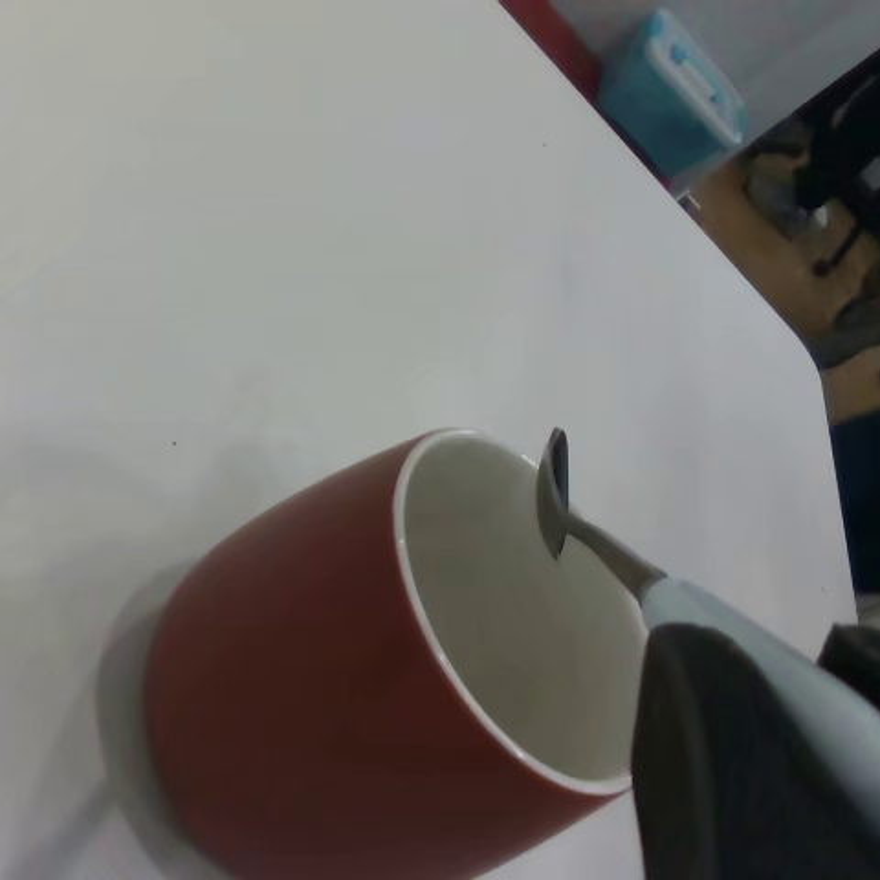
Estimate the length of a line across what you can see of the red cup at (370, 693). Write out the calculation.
Actual size: about 10.7 cm
Edge pixels: (170, 799), (603, 570)
Size in pixels = sqrt((603 - 170)^2 + (799 - 570)^2) = 490 px
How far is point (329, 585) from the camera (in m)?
0.212
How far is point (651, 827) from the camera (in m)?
0.120
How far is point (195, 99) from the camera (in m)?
0.401
